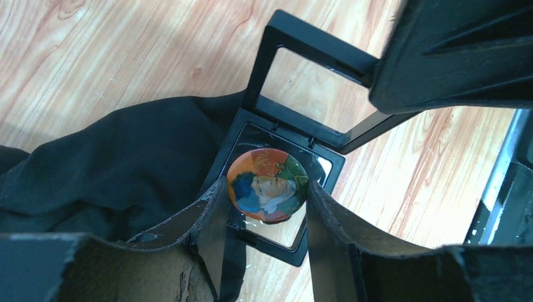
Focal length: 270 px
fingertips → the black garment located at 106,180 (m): 0.081
